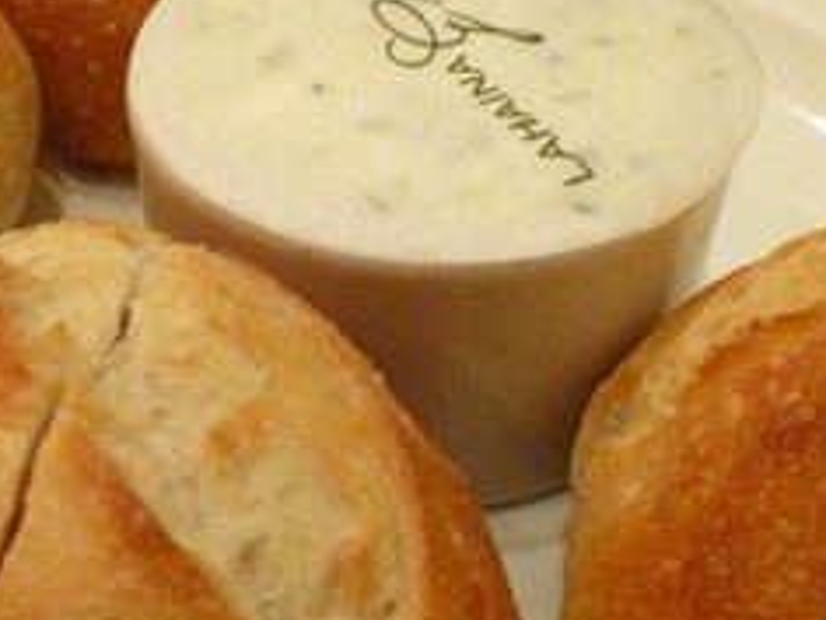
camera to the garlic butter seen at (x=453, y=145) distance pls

Roughly 9.4 inches

